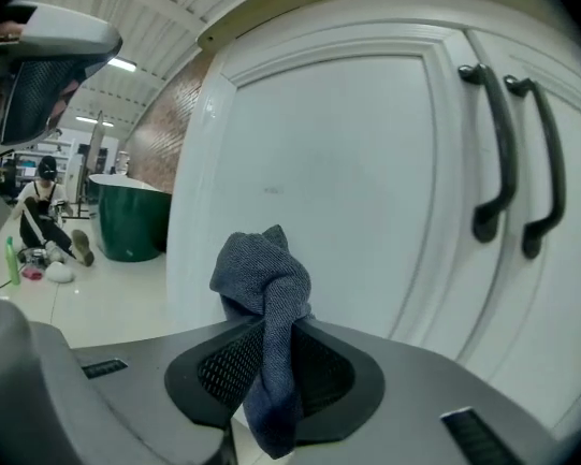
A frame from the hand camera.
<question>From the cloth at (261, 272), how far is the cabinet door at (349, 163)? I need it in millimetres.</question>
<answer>91</answer>
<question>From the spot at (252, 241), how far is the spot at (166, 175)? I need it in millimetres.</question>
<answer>1777</answer>
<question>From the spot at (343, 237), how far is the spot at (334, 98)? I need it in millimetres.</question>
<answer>105</answer>
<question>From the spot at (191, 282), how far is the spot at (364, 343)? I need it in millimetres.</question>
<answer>208</answer>
